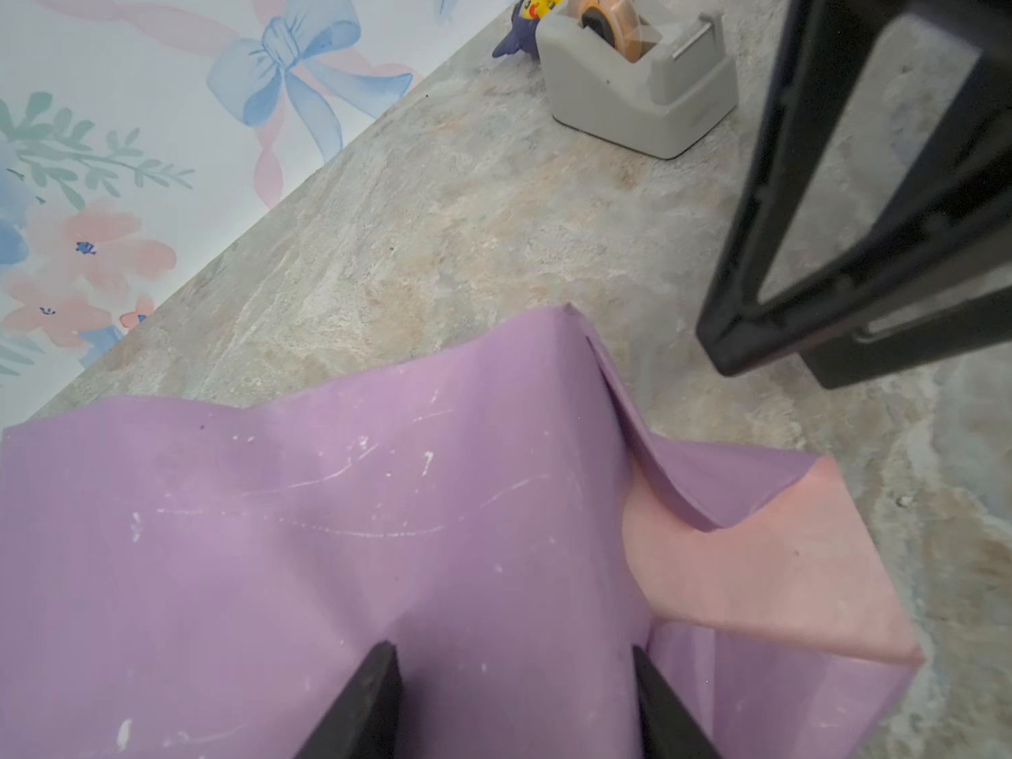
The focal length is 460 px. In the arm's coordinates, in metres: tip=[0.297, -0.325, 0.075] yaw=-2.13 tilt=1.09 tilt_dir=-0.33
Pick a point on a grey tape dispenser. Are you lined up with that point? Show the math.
Grey tape dispenser: pixel (641, 97)
Where the gripper would land if lowered vertically: (509, 671)
Gap right in the image ≈ 0.061 m
Gap up in the image ≈ 0.248 m
Image right, in the arm's axes = (cos(yaw), sin(yaw)) = (cos(-2.13), sin(-2.13)) = (-0.531, -0.848)
Image up, in the arm's axes = (-sin(yaw), cos(yaw)) = (0.848, -0.531)
Move = gap right * image right + gap up * image up = 0.061 * (-0.531, -0.848) + 0.248 * (0.848, -0.531) = (0.178, -0.183) m
Goal = tip + move = (0.297, -0.325) + (0.178, -0.183) = (0.475, -0.508) m
Length of the move = sqrt(0.178^2 + (-0.183)^2) = 0.255 m
Lined up (within 0.02 m)? 0.255 >= 0.02, so no
